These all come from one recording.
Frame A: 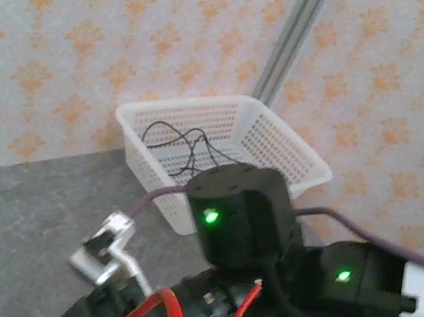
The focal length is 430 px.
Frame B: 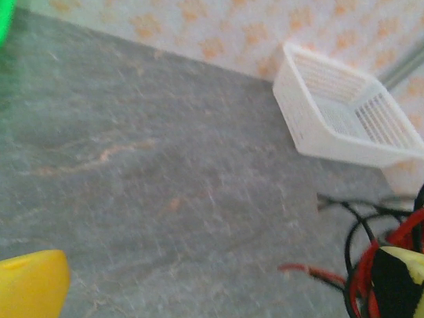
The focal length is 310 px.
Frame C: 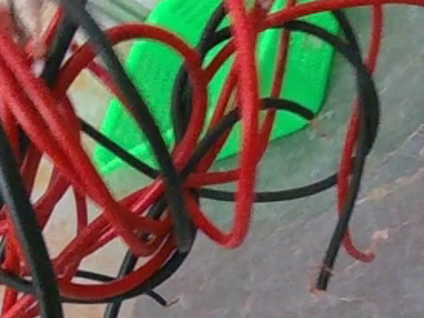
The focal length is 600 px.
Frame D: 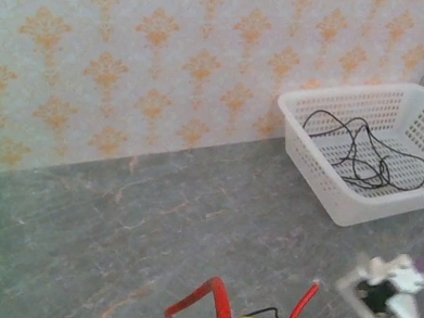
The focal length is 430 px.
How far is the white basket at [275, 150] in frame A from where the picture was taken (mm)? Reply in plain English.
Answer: About 887 millimeters from the camera.
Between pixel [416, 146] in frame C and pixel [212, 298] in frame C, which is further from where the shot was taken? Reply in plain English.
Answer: It's pixel [212, 298] in frame C.
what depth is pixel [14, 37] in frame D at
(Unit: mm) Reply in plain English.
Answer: Pixel [14, 37] in frame D sits about 532 millimeters away.
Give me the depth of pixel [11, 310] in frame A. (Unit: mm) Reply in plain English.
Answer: Looks like 496 millimeters.
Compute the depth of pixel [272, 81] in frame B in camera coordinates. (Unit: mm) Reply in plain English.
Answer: Somewhere near 744 millimeters.
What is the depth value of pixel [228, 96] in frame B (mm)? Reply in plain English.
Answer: It's about 624 millimeters away.
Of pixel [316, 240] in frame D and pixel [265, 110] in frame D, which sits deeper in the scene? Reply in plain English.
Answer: Pixel [265, 110] in frame D.
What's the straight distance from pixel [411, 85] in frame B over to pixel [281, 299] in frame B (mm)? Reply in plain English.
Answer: Somewhere around 657 millimeters.
